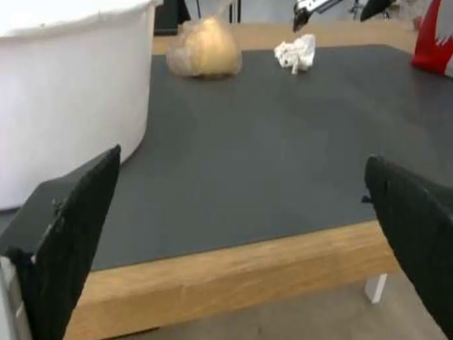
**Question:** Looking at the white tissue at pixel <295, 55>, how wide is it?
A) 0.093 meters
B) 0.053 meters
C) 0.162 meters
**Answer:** B

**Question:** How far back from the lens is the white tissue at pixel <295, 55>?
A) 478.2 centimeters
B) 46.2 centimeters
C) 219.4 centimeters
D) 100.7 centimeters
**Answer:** B

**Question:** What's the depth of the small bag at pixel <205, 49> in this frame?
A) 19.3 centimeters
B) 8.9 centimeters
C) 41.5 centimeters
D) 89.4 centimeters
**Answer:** C

